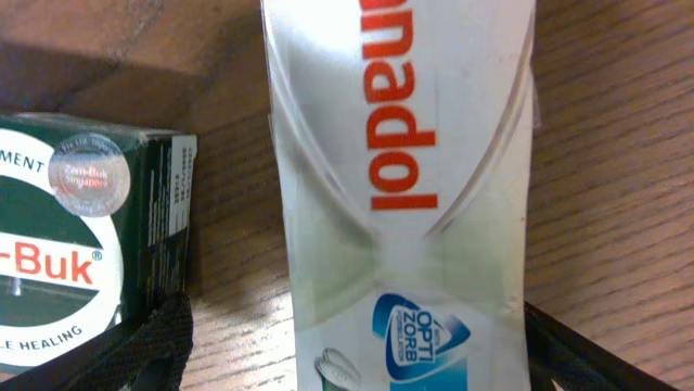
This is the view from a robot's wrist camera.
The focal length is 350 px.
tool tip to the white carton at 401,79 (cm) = 6.6
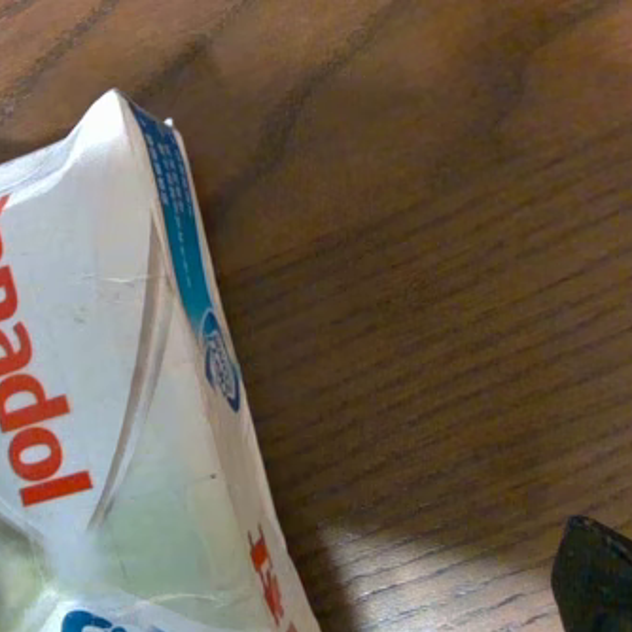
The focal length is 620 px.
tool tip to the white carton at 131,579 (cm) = 1.8
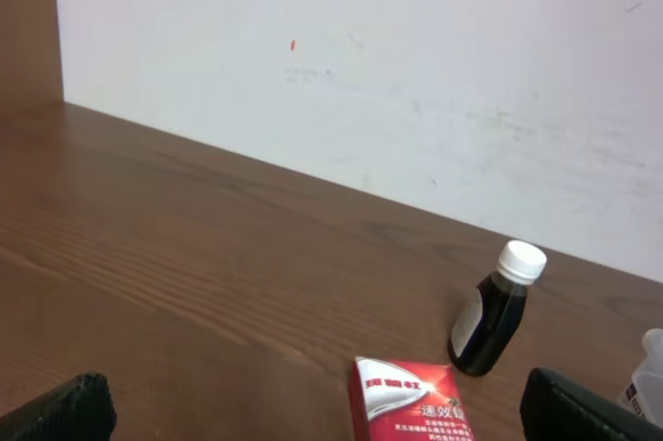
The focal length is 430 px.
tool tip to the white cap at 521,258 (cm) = 26.4
